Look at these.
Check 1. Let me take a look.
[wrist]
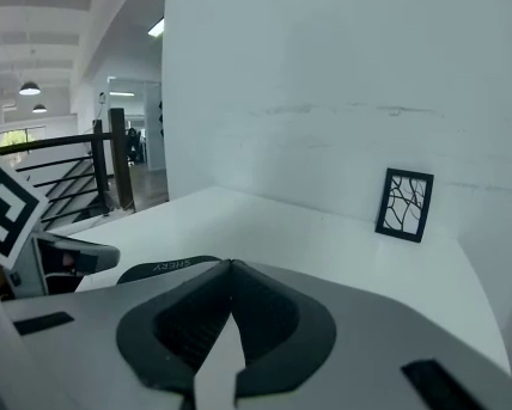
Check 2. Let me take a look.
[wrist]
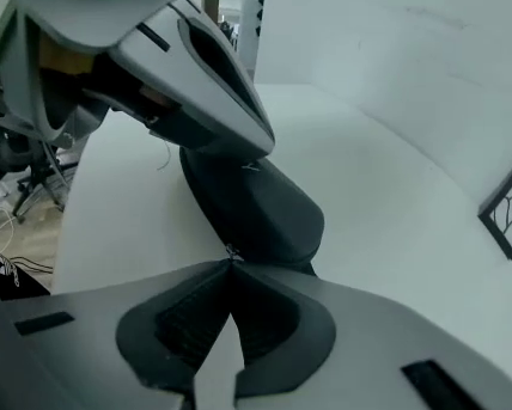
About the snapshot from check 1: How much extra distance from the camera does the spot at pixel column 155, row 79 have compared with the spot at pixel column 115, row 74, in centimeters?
About 67 cm.
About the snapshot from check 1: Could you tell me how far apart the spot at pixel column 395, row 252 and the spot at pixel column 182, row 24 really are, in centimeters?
roughly 114 cm
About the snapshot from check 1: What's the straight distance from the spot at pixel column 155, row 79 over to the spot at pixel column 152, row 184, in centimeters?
~261 cm
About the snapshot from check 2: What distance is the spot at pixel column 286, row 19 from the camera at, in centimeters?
About 46 cm from the camera.
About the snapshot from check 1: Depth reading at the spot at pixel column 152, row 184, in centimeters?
Its depth is about 316 cm.
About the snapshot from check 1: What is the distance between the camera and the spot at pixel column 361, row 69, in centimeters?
33 cm from the camera.
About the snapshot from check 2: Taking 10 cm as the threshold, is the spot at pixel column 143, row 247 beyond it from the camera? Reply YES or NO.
YES
